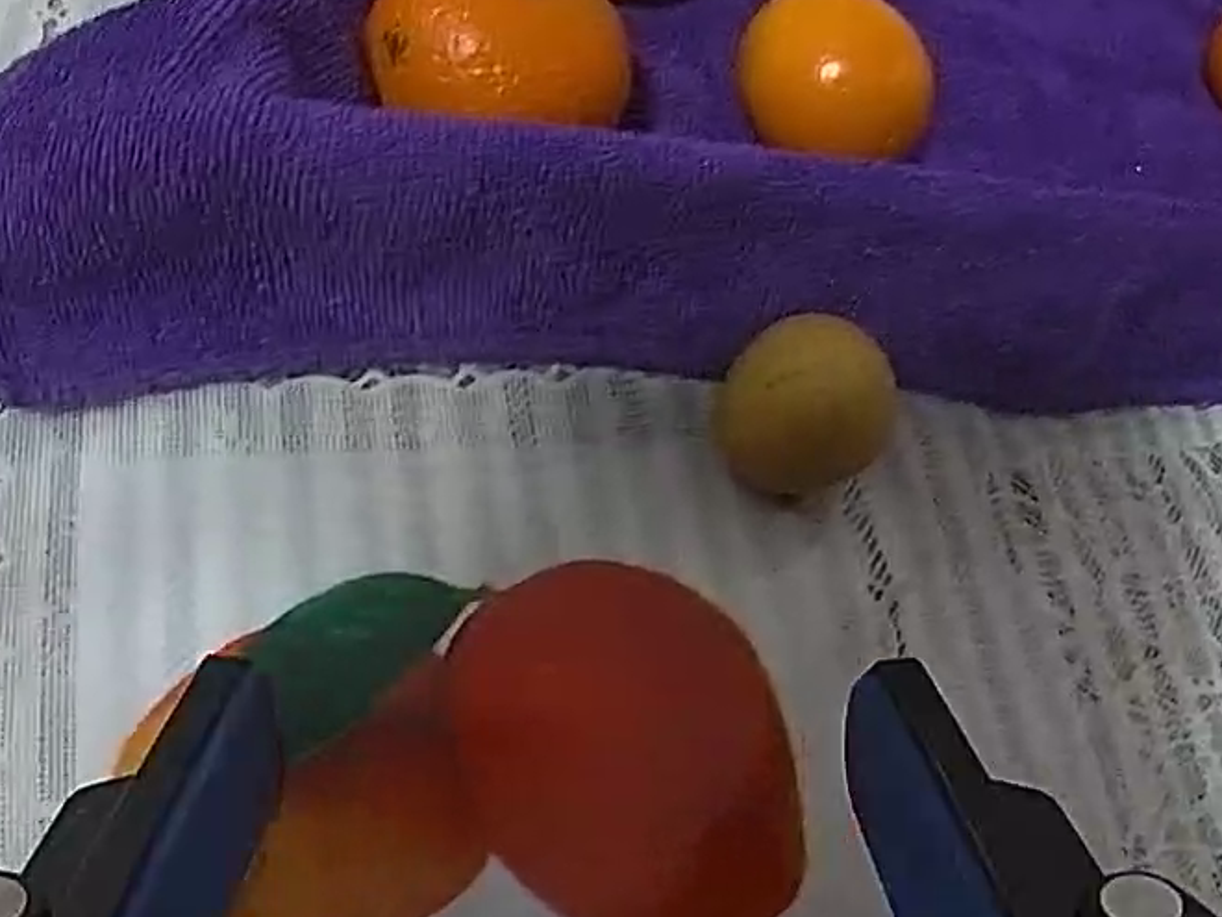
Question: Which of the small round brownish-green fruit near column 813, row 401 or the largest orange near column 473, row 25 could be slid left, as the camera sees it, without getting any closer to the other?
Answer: the largest orange

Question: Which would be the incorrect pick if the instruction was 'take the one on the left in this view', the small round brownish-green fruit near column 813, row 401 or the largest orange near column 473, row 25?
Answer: the small round brownish-green fruit

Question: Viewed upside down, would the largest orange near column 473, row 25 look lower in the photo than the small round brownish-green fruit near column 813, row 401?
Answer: yes

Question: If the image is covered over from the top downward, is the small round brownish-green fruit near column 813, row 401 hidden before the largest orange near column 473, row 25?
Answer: no

